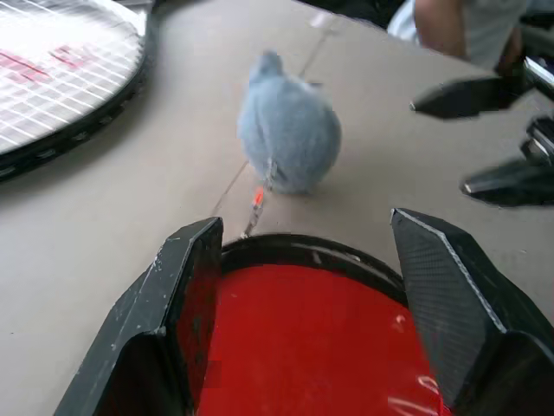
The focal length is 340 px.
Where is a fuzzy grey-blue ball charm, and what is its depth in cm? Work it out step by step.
Pixel: (289, 126)
Opposite edges: (245, 96), (329, 168)
Apparent size = sqrt((329 - 245)^2 + (168 - 96)^2) = 111 px
Physical size: about 8.0 cm
Distance = focal length * physical size / apparent size = 340 * 8.0 / 111 = 24.5 cm
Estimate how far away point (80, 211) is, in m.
0.21
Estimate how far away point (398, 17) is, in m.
0.79
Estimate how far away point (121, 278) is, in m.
0.19
